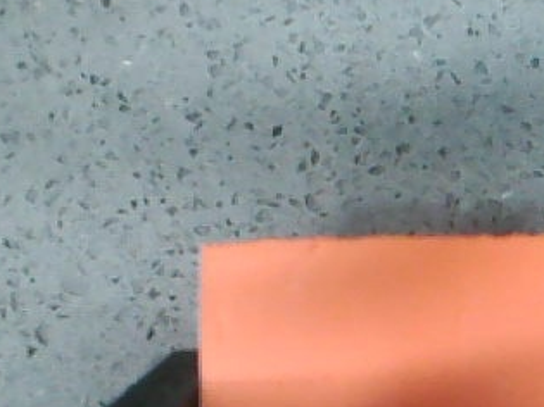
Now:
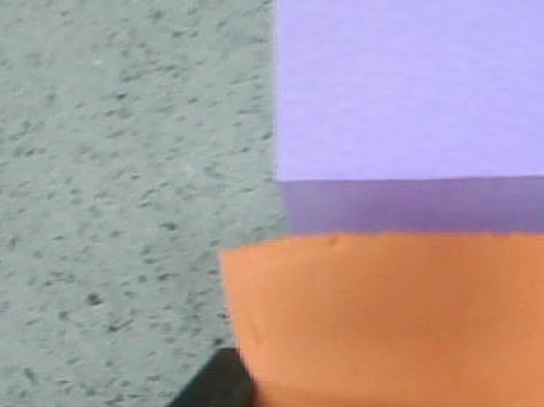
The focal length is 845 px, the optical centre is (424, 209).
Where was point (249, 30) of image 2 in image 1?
out of view
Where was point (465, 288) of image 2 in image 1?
moved
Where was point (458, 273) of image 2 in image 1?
moved
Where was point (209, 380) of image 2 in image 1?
on the gripper
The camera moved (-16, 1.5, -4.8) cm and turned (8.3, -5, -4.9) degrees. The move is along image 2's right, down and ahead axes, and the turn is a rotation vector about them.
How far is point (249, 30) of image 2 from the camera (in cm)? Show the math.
Same point in image 1: out of view, so can't triangulate
Depth ≈ 23.6 cm
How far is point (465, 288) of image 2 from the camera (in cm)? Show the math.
Same point in image 1: it moved, so can't triangulate
Depth ≈ 11.0 cm
